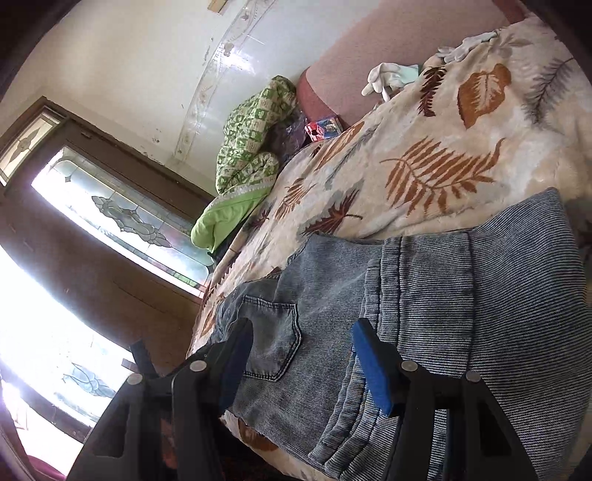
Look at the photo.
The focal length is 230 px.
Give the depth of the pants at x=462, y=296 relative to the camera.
4.0 in
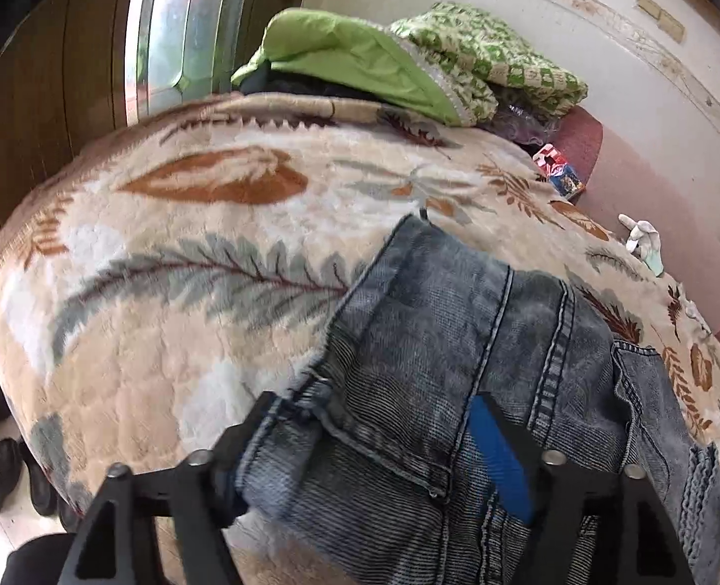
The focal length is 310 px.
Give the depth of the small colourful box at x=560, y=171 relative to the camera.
19.4 in
